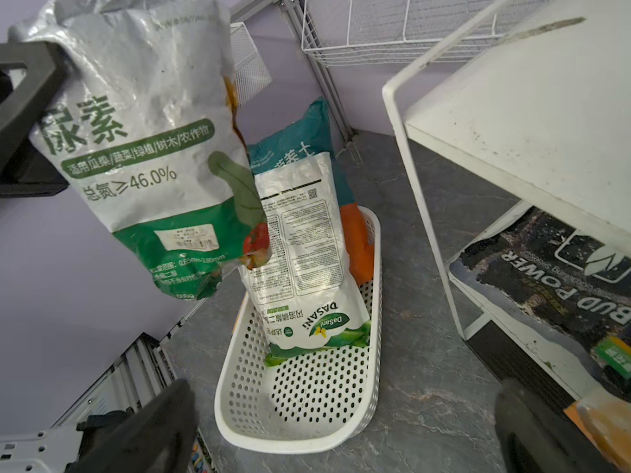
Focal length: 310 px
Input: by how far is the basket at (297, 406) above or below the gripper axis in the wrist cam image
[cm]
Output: 35.5 cm down
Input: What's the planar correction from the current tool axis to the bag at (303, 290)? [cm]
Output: 5.9 cm left and 20.4 cm down
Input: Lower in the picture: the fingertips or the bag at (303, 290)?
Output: the fingertips
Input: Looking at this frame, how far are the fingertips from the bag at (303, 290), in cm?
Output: about 37.6 cm
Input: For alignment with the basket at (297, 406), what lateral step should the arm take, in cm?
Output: 6.9 cm left
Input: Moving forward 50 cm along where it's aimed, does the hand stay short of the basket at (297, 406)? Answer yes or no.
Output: no
